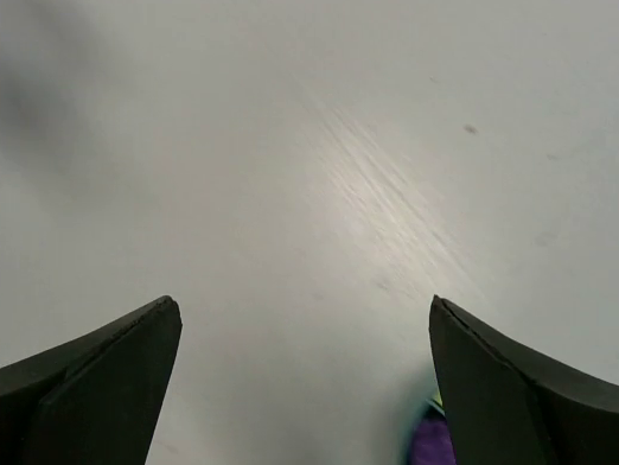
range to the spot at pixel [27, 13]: 477 millimetres
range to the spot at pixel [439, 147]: 404 millimetres
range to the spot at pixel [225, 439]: 388 millimetres
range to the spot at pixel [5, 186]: 452 millimetres
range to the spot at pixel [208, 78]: 442 millimetres
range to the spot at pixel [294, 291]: 401 millimetres
